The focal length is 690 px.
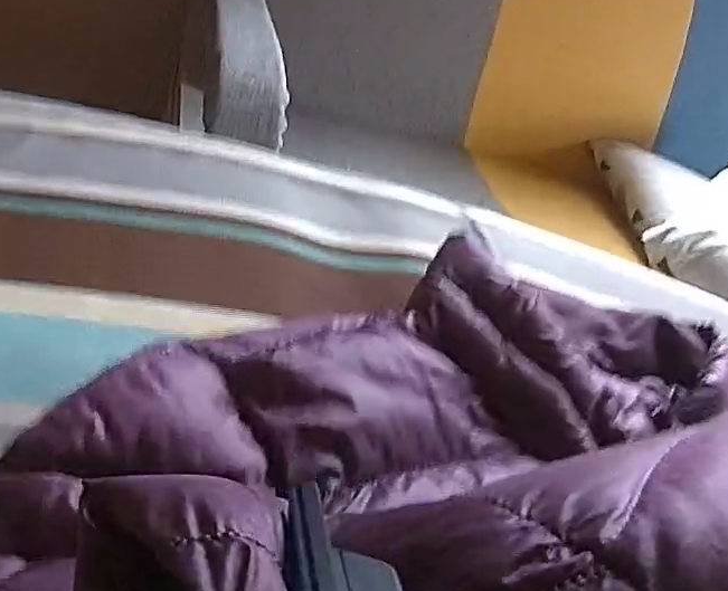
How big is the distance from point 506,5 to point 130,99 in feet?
2.487

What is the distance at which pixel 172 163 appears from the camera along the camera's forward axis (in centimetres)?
32.6

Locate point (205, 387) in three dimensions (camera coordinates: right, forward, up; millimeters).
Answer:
(-40, 172, -23)

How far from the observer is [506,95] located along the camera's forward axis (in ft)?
3.435

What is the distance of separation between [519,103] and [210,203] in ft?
2.809

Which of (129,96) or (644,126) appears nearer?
(644,126)

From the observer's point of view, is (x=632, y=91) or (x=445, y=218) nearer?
(x=445, y=218)

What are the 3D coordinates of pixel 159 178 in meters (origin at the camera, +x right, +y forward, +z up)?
(-0.095, 0.314, 0.056)

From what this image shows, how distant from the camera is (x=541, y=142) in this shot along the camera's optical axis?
3.602 ft

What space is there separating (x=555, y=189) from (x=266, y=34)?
23.05 inches

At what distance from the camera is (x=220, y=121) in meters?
0.535

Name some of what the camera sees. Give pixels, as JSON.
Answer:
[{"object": "purple coat", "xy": [636, 522]}]

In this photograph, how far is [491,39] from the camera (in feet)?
3.282

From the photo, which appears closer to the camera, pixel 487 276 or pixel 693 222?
pixel 487 276

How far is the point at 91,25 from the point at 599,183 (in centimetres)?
97.9

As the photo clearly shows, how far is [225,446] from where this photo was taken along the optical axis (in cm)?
16.1

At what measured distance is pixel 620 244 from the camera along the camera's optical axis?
974 millimetres

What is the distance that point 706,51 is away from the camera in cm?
110.1
